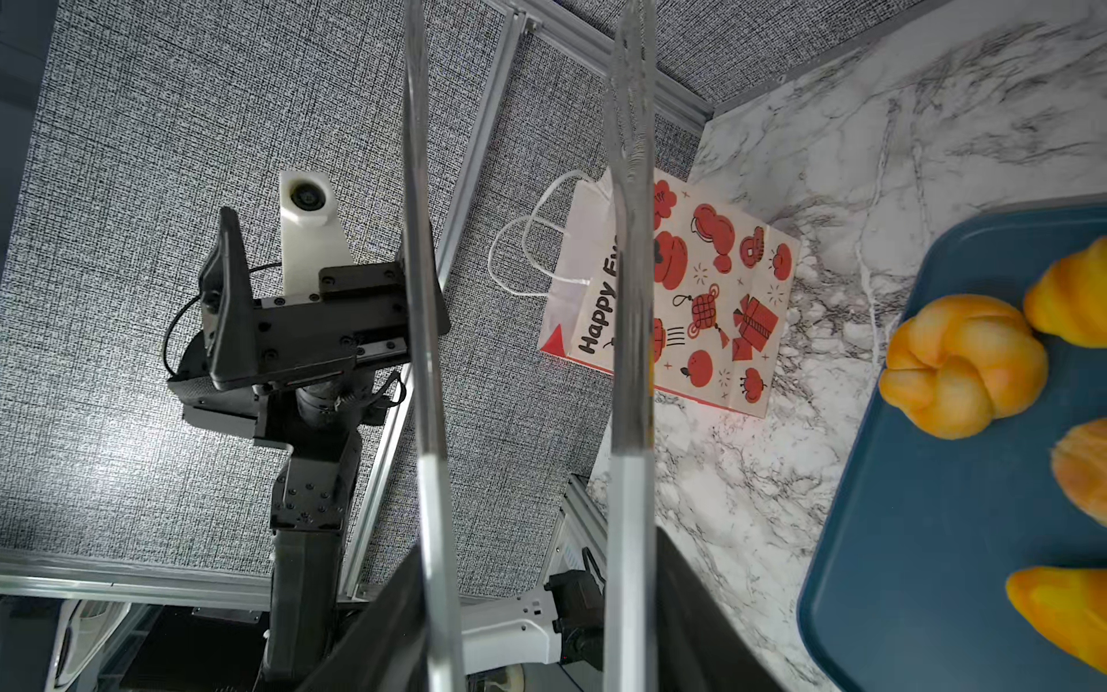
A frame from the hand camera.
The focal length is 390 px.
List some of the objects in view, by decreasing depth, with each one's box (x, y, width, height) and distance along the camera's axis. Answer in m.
- paper gift bag: [540, 171, 259, 246]; 0.434 m
- yellow bread roll: [879, 295, 169, 144]; 0.281 m

